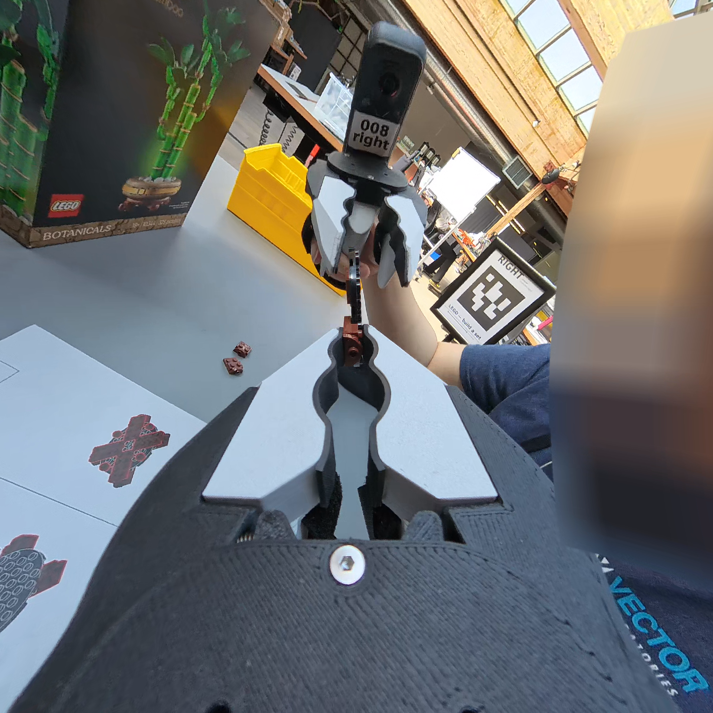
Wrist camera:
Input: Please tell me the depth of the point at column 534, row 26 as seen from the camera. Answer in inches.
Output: 189.7 inches.
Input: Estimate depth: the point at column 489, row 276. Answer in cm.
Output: 95.2 centimeters.
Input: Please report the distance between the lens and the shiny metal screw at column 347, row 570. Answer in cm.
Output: 5.3 centimeters.
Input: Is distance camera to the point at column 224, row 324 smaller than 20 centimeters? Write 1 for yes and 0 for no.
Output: 0
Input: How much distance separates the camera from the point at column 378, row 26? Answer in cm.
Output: 20.3 centimeters.
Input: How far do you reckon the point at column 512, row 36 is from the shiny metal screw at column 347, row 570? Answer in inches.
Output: 304.5 inches.
